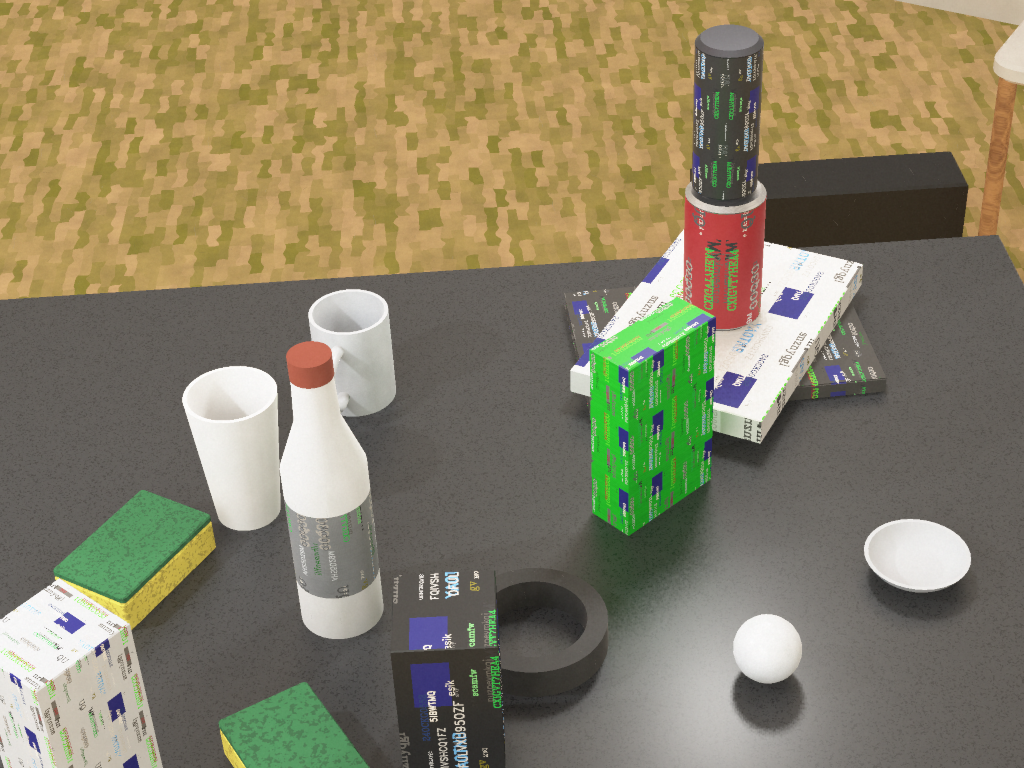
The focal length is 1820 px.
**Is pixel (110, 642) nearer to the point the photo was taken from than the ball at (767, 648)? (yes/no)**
Yes

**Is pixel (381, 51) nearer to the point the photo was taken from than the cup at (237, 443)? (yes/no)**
No

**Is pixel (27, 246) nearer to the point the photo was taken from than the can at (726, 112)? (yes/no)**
No

